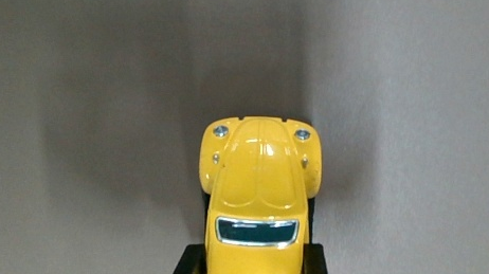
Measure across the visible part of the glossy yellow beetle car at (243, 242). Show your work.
Actual span ≈ 3.5 cm
Edge pixels: (205, 242), (307, 242)
Span in pixels = 307 - 205 = 102 px
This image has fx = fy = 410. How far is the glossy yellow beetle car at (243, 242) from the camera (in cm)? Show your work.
Distance = focal length × actual span / span in pixels = 410 × 3.5 / 102 = 14.1 cm
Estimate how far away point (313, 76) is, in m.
0.16
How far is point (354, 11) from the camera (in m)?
0.16
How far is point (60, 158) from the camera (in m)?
0.17
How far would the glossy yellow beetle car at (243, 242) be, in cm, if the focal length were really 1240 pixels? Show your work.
Distance = focal length × actual span / span in pixels = 1240 × 3.5 / 102 = 42.5 cm
